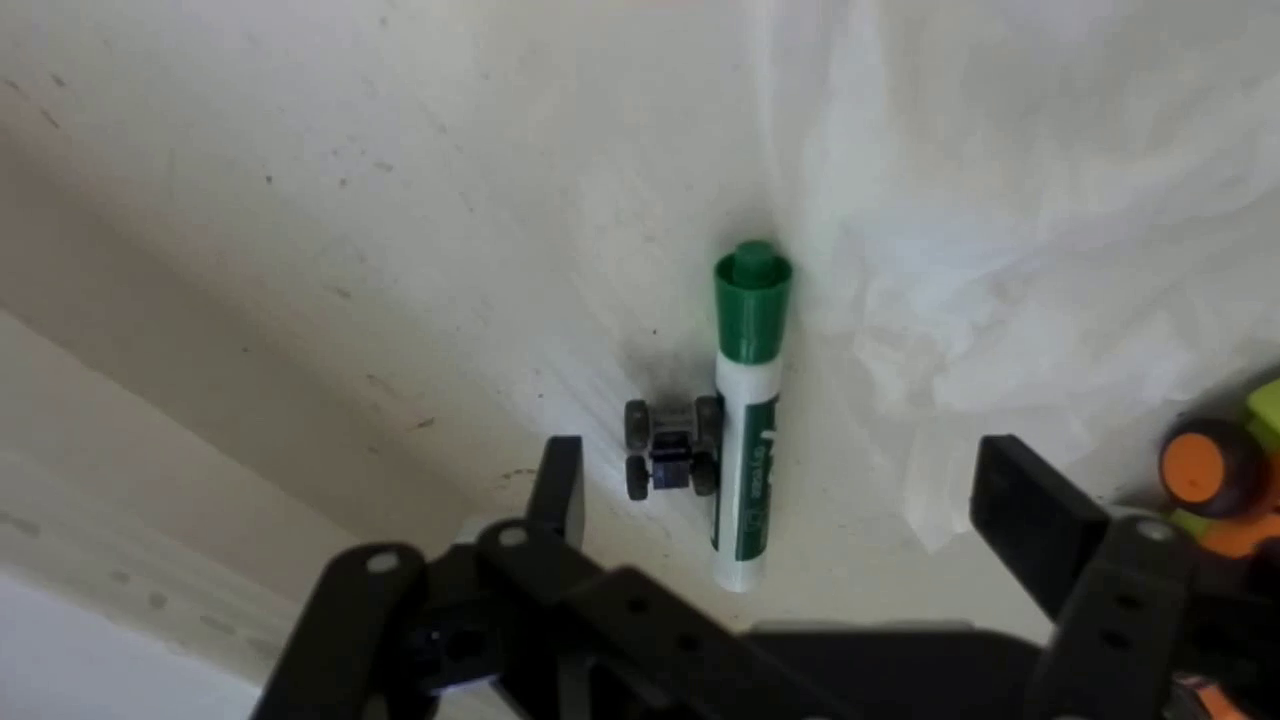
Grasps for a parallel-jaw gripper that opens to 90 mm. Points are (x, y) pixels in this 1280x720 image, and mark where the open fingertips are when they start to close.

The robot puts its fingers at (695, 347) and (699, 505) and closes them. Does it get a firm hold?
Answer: No

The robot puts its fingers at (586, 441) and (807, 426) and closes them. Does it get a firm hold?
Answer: Yes

